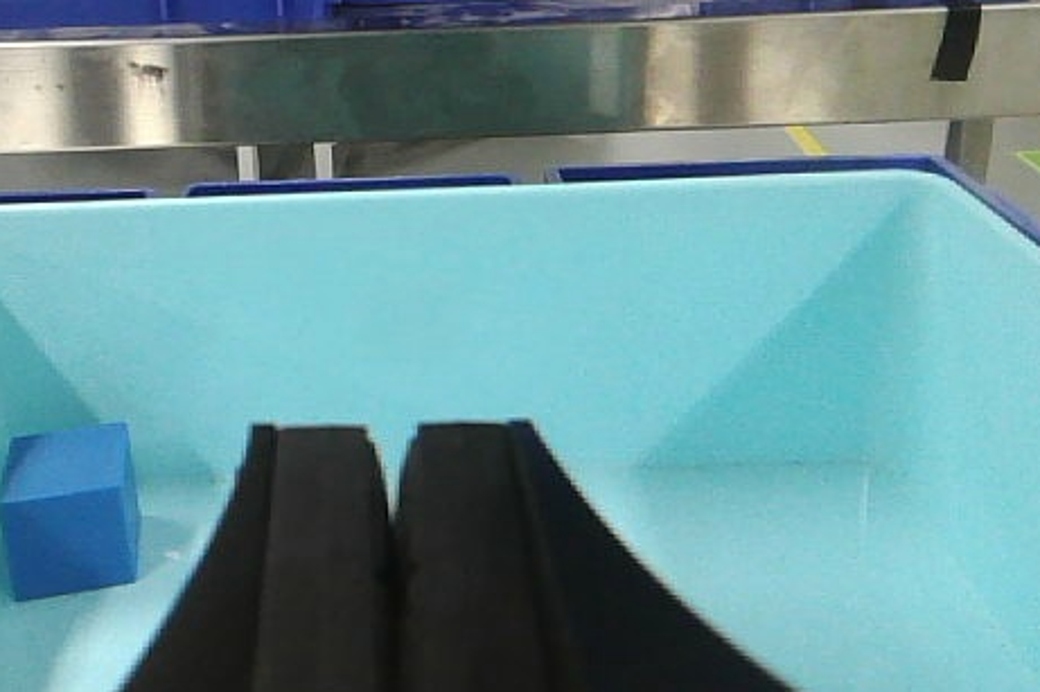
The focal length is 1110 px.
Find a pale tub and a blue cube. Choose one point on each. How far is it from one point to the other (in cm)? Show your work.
Pale tub: pixel (795, 278), depth ~ 35.0 cm
Blue cube: pixel (66, 512), depth ~ 31.7 cm
Difference in the image plane ~ 22.8 cm
Depth difference = 35.0 - 31.7 = 3.3 cm
Distance = sqrt(difference in the image plane**2 + depth difference**2) = sqrt(22.8**2 + 3.3**2) = 23.0 cm
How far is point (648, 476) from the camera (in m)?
0.366
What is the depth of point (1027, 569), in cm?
28.5
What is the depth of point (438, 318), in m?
0.357
